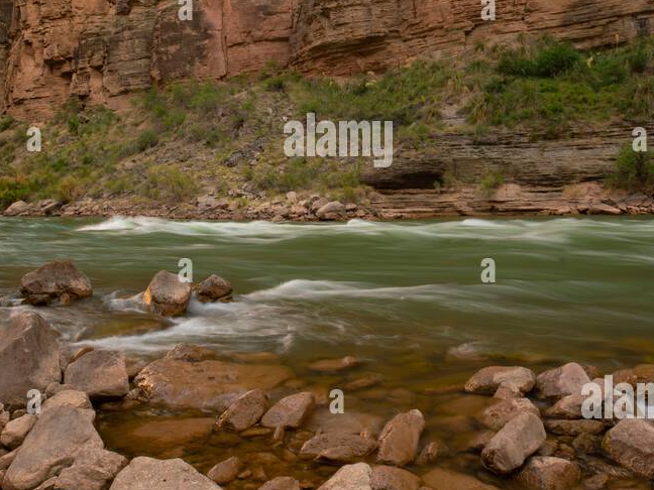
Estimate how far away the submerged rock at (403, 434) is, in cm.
308.4
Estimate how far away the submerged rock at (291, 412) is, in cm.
348.8
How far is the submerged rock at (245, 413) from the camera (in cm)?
349.0
